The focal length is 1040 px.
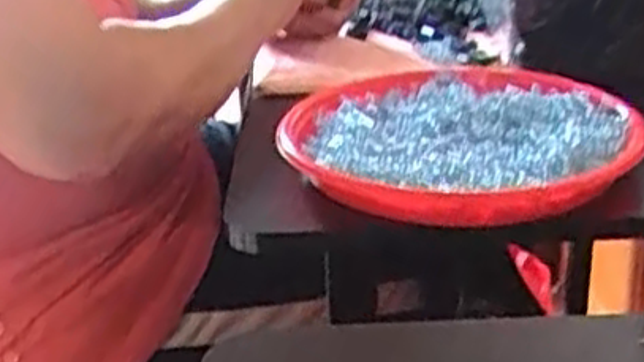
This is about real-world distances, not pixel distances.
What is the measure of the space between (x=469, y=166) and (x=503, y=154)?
2.7 centimetres

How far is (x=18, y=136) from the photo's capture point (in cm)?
73.0

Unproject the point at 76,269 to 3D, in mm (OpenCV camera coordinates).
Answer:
(-204, 74, 870)

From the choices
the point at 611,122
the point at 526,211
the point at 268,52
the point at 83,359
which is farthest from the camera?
the point at 268,52

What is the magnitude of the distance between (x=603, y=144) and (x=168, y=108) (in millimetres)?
304

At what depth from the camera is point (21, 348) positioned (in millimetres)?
864

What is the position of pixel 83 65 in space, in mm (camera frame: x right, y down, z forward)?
(-169, -81, 742)

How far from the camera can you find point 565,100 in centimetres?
76.2

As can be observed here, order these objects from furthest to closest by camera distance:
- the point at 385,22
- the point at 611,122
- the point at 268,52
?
the point at 385,22, the point at 268,52, the point at 611,122

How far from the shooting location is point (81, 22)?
2.439ft

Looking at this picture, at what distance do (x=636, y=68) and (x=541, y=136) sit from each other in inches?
7.50

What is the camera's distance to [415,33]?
3.347 ft

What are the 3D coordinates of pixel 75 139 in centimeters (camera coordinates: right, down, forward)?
(-17.6, -2.9, 74.6)

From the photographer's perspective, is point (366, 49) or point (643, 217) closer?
point (643, 217)

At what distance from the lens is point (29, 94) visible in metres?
0.74

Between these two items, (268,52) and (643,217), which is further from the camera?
(268,52)

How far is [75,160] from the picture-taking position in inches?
29.12

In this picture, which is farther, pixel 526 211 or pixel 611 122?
pixel 611 122

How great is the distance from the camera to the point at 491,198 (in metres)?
0.60

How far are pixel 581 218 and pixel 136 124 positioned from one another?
32.0 cm

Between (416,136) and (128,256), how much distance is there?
11.65 inches

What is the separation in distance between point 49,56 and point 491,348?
40.6 centimetres

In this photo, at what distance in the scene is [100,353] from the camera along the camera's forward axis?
86.2 centimetres
